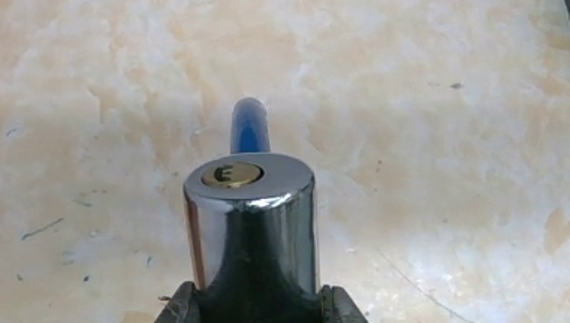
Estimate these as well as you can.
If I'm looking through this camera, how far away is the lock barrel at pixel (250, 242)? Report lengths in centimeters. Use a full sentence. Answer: The range from the camera to the lock barrel at pixel (250, 242) is 11.1 centimeters.
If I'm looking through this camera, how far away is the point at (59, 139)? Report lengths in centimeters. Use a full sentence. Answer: The range from the camera to the point at (59, 139) is 37.6 centimeters.
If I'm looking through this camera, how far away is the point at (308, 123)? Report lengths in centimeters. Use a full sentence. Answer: The range from the camera to the point at (308, 123) is 39.2 centimeters.
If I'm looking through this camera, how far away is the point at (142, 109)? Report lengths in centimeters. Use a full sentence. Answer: The range from the camera to the point at (142, 109) is 38.9 centimeters.
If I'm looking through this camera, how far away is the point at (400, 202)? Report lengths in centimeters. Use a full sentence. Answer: The range from the camera to the point at (400, 202) is 37.1 centimeters.
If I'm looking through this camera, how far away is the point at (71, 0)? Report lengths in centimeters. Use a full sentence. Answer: The range from the camera to the point at (71, 0) is 42.5 centimeters.
